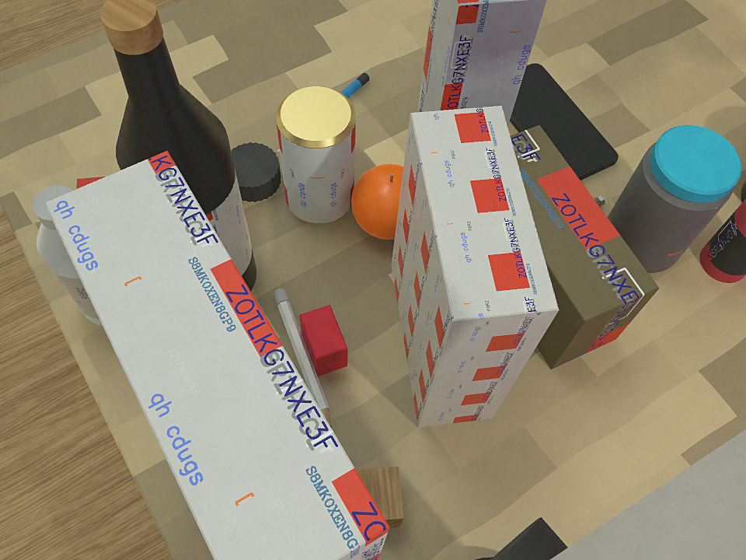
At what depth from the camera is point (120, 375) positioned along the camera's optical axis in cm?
60.8

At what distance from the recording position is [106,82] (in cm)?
75.9

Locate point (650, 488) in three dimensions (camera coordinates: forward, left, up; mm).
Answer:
(581, -223, -168)

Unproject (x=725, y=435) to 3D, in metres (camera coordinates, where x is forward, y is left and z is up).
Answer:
(0.604, -0.296, -0.130)

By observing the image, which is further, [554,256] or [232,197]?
[554,256]

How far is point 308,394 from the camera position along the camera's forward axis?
0.956 ft

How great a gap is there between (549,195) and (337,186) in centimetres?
18.2

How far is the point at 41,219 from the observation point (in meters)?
0.51

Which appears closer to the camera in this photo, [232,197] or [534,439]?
[232,197]

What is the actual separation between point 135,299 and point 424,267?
0.23m

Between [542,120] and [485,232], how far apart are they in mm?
353

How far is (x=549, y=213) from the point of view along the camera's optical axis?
22.88 inches

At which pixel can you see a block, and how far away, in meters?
[324, 340], 0.585 meters

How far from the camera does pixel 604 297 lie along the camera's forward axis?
1.795 ft

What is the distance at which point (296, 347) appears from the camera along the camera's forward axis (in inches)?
24.24

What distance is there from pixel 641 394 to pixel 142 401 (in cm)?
46.5

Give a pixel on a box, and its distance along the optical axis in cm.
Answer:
(466, 265), 42.7 cm

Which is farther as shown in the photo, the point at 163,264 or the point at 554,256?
the point at 554,256

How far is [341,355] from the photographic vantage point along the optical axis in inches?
23.33
